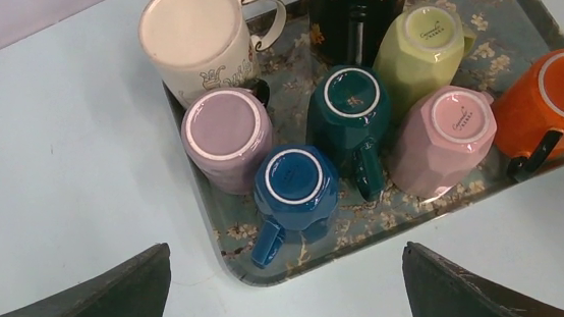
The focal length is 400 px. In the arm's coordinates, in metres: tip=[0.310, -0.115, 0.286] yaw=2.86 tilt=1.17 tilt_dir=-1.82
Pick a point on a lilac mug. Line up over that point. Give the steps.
Lilac mug: at (227, 136)
Going straight down, the gripper lands at: (310, 297)
Offset right in the picture ≈ -0.071 m
Offset up in the picture ≈ 0.140 m
Picture right, in the arm's axes = (cos(yaw), sin(yaw)) = (cos(2.86), sin(2.86)) = (-0.961, 0.278)
Picture up, in the arm's axes = (-sin(yaw), cos(yaw)) = (-0.278, -0.961)
Move = offset right * picture right + offset up * picture up = -0.071 * (-0.961, 0.278) + 0.140 * (-0.278, -0.961) = (0.029, -0.154) m
Goal = tip + move = (0.310, -0.115) + (0.029, -0.154) = (0.339, -0.269) m
Length of the move = sqrt(0.029^2 + (-0.154)^2) = 0.157 m
Lined up to begin with (within 0.02 m)? 0.157 >= 0.02, so no
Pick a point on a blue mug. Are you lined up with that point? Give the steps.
Blue mug: at (297, 180)
Going straight down, the gripper lands at: (310, 297)
Offset right in the picture ≈ -0.005 m
Offset up in the picture ≈ 0.085 m
Picture right, in the arm's axes = (cos(yaw), sin(yaw)) = (cos(2.86), sin(2.86)) = (-0.961, 0.278)
Picture up, in the arm's axes = (-sin(yaw), cos(yaw)) = (-0.278, -0.961)
Move = offset right * picture right + offset up * picture up = -0.005 * (-0.961, 0.278) + 0.085 * (-0.278, -0.961) = (-0.019, -0.083) m
Goal = tip + move = (0.310, -0.115) + (-0.019, -0.083) = (0.291, -0.198) m
Length of the move = sqrt((-0.019)^2 + (-0.083)^2) = 0.085 m
Lined up (within 0.02 m)? 0.085 >= 0.02, so no
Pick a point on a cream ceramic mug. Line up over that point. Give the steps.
Cream ceramic mug: at (198, 41)
Going straight down, the gripper lands at: (310, 297)
Offset right in the picture ≈ -0.096 m
Offset up in the picture ≈ 0.224 m
Picture right, in the arm's axes = (cos(yaw), sin(yaw)) = (cos(2.86), sin(2.86)) = (-0.961, 0.278)
Picture up, in the arm's axes = (-sin(yaw), cos(yaw)) = (-0.278, -0.961)
Move = offset right * picture right + offset up * picture up = -0.096 * (-0.961, 0.278) + 0.224 * (-0.278, -0.961) = (0.030, -0.242) m
Goal = tip + move = (0.310, -0.115) + (0.030, -0.242) = (0.340, -0.357) m
Length of the move = sqrt(0.030^2 + (-0.242)^2) = 0.244 m
Lined up to begin with (within 0.02 m)? 0.244 >= 0.02, so no
